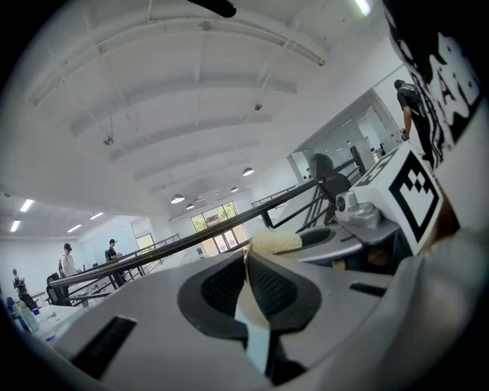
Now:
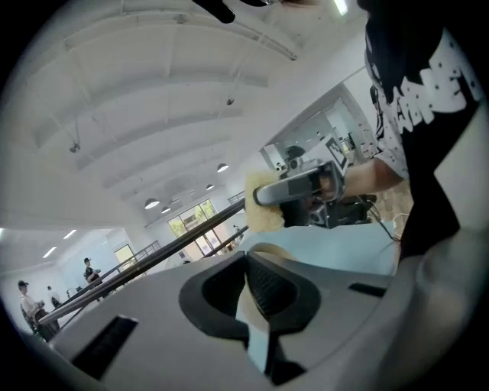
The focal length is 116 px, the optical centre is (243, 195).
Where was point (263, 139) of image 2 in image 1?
[291, 146]
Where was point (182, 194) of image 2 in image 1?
[207, 193]
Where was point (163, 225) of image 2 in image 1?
[186, 221]
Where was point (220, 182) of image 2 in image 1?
[245, 185]
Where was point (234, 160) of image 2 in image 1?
[261, 165]
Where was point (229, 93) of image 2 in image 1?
[257, 99]
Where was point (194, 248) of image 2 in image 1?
[211, 246]
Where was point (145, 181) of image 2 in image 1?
[173, 178]
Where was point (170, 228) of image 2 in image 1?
[193, 224]
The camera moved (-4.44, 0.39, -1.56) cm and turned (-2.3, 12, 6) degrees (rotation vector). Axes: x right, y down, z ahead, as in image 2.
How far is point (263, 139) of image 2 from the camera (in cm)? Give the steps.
Match in image 1: (291, 146)
Lens distortion: small
With the camera's turn undone = (291, 146) rotated by (2.3, -12, -6) degrees = (260, 140)
Disparity in x = 260 - 263 = -3 px, too small to triangulate
Depth by eye ≈ 425.5 cm
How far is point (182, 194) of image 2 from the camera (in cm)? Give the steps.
Match in image 1: (207, 193)
Lens distortion: small
With the camera's turn undone = (207, 193) rotated by (2.3, -12, -6) degrees = (178, 193)
Disparity in x = 178 - 182 = -4 px, too small to triangulate
Depth by eye ≈ 637.1 cm
